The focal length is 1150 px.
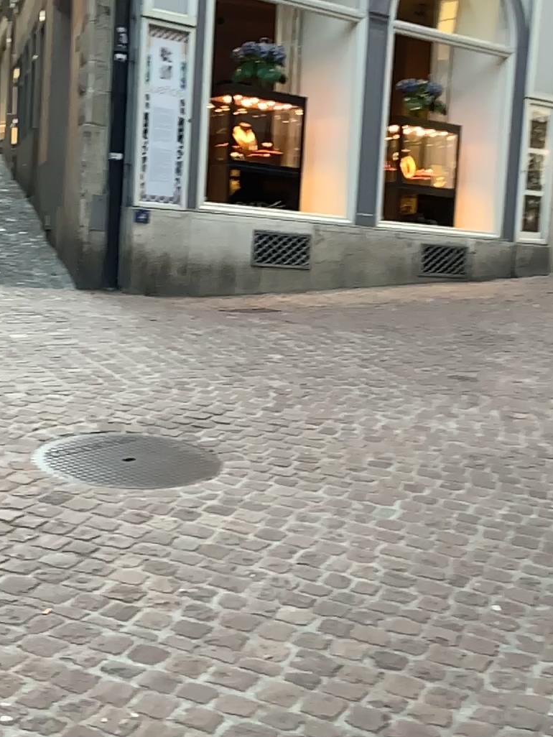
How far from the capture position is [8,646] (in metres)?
2.83

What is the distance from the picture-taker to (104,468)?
425 centimetres

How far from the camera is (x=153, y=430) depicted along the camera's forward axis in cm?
480

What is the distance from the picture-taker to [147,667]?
279 cm

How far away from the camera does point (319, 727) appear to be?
2599 mm

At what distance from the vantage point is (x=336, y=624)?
3.14 m

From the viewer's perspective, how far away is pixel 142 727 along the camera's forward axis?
99.4 inches

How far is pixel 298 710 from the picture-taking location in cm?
266

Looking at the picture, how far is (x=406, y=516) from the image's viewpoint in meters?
4.06
